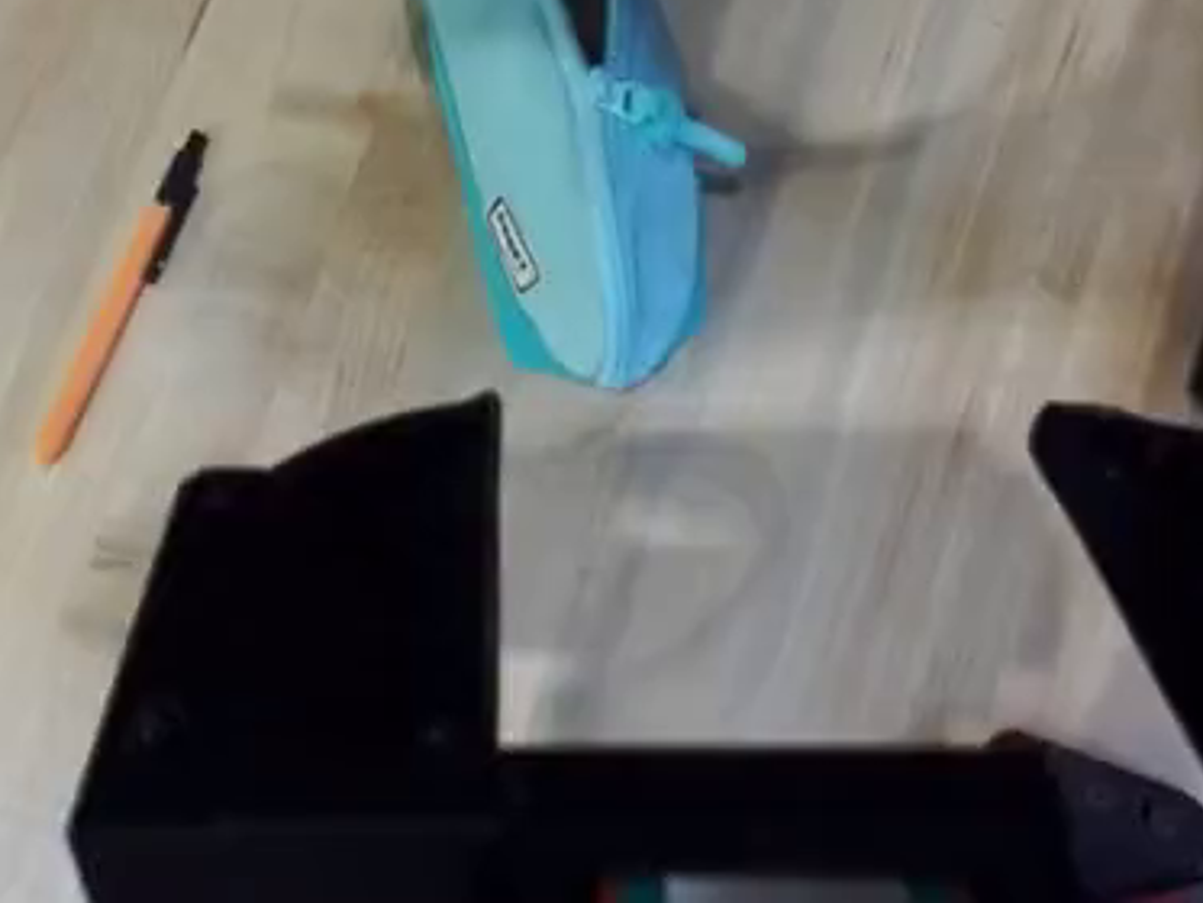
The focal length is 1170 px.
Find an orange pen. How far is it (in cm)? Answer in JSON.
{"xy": [117, 301], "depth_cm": 47.0}
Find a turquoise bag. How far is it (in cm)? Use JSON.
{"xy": [546, 130], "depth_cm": 38.2}
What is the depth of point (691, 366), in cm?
44.0
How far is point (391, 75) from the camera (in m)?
0.476
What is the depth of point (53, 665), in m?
0.453
